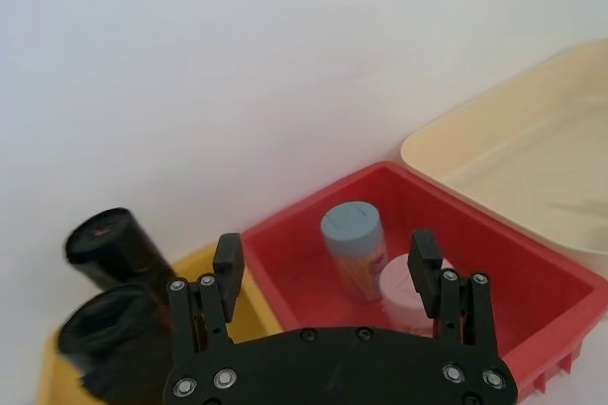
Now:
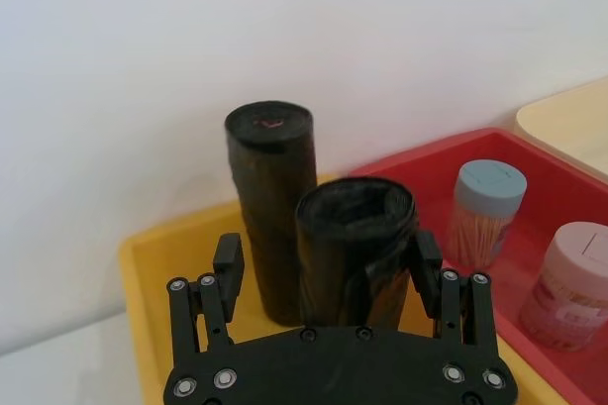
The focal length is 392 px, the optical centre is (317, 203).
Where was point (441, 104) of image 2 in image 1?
[324, 153]
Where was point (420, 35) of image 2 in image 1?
[272, 106]
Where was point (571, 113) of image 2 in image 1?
[475, 125]
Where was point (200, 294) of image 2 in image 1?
on the gripper
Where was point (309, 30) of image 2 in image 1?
[162, 133]
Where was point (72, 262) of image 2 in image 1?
[17, 358]
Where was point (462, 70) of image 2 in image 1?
[333, 121]
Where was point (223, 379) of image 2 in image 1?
on the gripper
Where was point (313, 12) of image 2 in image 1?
[160, 119]
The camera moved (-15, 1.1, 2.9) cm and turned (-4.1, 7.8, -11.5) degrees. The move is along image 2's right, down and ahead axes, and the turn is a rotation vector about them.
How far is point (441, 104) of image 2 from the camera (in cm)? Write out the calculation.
In image 1: (324, 153)
Lens distortion: small
Corrected for the turn = (324, 153) rotated by (4.1, -7.8, 11.5) degrees = (283, 121)
Disparity in x = 283 − 441 = -158 px
Pixels from centre = 283 − 317 = -34 px
Depth = (focal length × move right − pixels from centre × move ahead) / disparity = (392 × (-15) − (-34) × 2.9) / (-158) = (-5880 − (-98.6)) / (-158) = -5781.4 / (-158) = 36.6 cm
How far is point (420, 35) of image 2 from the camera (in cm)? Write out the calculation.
In image 1: (272, 106)
Lens distortion: small
Corrected for the turn = (272, 106) rotated by (4.1, -7.8, 11.5) degrees = (240, 60)
Disparity in x = 240 − 420 = -180 px
Pixels from centre = 240 − 317 = -77 px
Depth = (focal length × move right − pixels from centre × move ahead) / disparity = (392 × (-15) − (-77) × 2.9) / (-180) = (-5880 − (-223.3)) / (-180) = -5656.7 / (-180) = 31.4 cm
